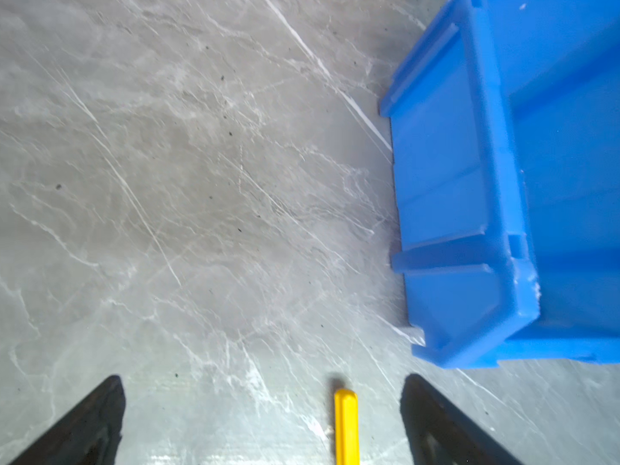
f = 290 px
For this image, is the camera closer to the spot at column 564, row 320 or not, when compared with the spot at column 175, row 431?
no

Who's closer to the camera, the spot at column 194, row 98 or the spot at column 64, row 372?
the spot at column 64, row 372

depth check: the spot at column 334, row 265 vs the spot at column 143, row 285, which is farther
the spot at column 334, row 265

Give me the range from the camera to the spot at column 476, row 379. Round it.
27 centimetres

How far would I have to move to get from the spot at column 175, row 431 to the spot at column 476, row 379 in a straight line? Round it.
25 centimetres

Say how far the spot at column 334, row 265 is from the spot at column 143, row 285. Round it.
16 centimetres

